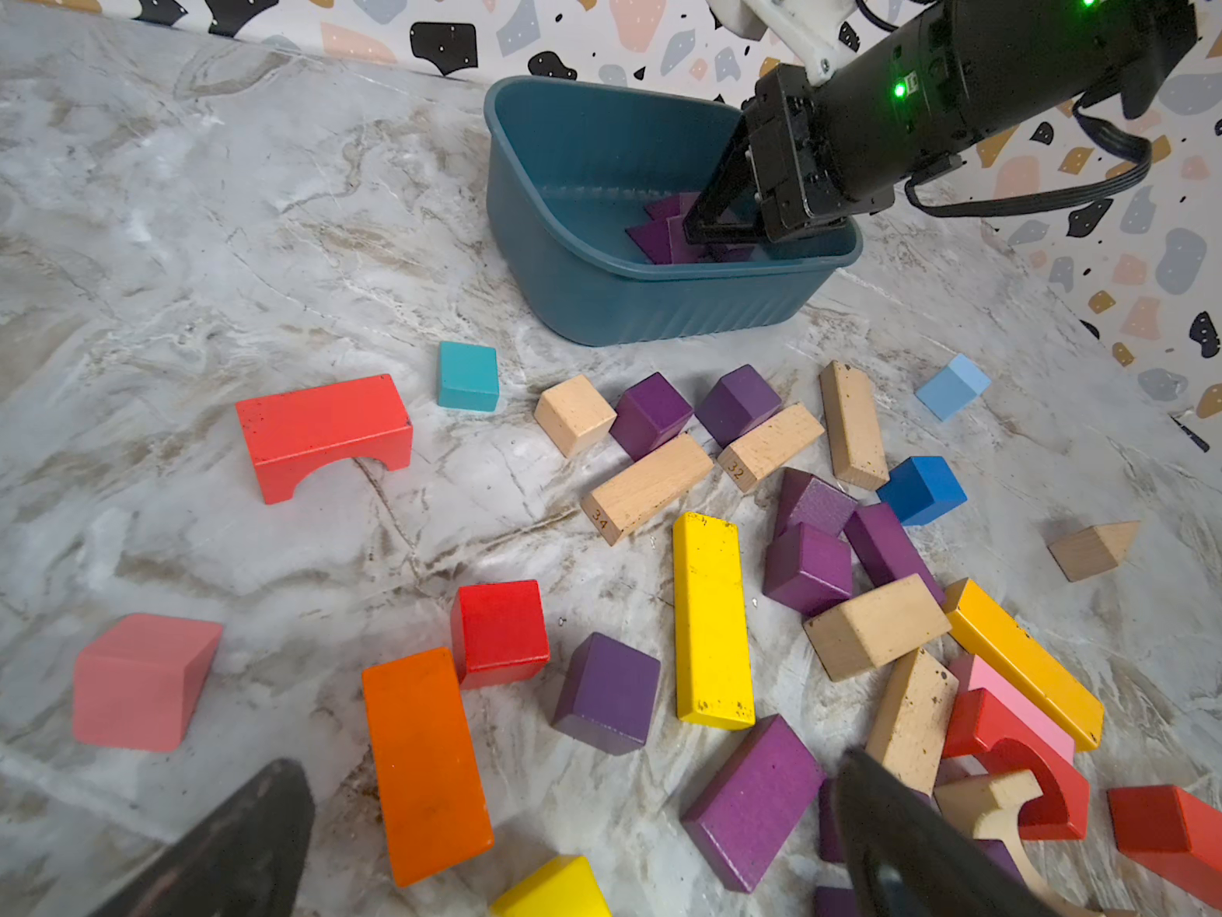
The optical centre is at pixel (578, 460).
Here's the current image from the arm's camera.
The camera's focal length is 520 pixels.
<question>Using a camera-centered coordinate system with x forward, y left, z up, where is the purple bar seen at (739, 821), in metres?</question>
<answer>0.193, -0.061, -0.118</answer>
